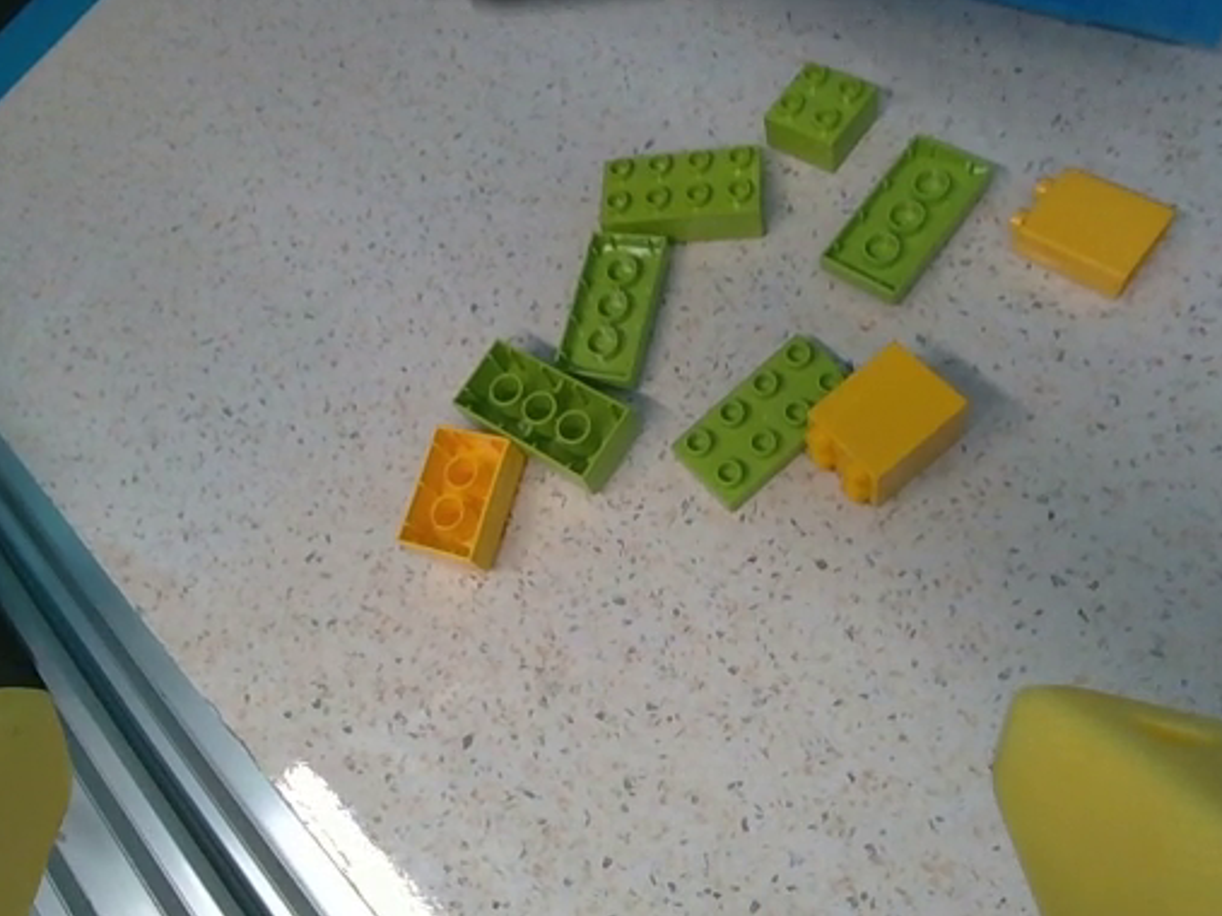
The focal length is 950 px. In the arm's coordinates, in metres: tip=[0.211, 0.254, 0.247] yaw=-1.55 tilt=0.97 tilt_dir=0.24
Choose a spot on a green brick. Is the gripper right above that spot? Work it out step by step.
Green brick: at (914, 208)
Going straight down, the gripper lands at: (758, 825)
Offset right in the picture ≈ 0.084 m
Offset up in the picture ≈ 0.207 m
Picture right, in the arm's axes = (cos(yaw), sin(yaw)) = (cos(-1.55), sin(-1.55)) = (0.021, -1.000)
Picture up, in the arm's axes = (-sin(yaw), cos(yaw)) = (1.000, 0.021)
Move = offset right × picture right + offset up × picture up = 0.084 × (0.021, -1.000) + 0.207 × (1.000, 0.021) = (0.209, -0.080) m
New position = tip + move = (0.211, 0.254) + (0.209, -0.080) = (0.420, 0.174) m
Distance to move = √(0.209² + (-0.080)²) = 0.224 m
Lined up (within 0.02 m)? 0.224 ≥ 0.02, so no
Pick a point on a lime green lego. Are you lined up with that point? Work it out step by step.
Lime green lego: at (562, 423)
Going straight down, the gripper lands at: (758, 825)
Offset right in the picture ≈ -0.052 m
Offset up in the picture ≈ 0.136 m
Picture right, in the arm's axes = (cos(yaw), sin(yaw)) = (cos(-1.55), sin(-1.55)) = (0.021, -1.000)
Picture up, in the arm's axes = (-sin(yaw), cos(yaw)) = (1.000, 0.021)
Move = offset right × picture right + offset up × picture up = -0.052 × (0.021, -1.000) + 0.136 × (1.000, 0.021) = (0.135, 0.055) m
New position = tip + move = (0.211, 0.254) + (0.135, 0.055) = (0.346, 0.309) m
Distance to move = √(0.135² + 0.055²) = 0.146 m
Lined up (within 0.02 m)? 0.146 ≥ 0.02, so no
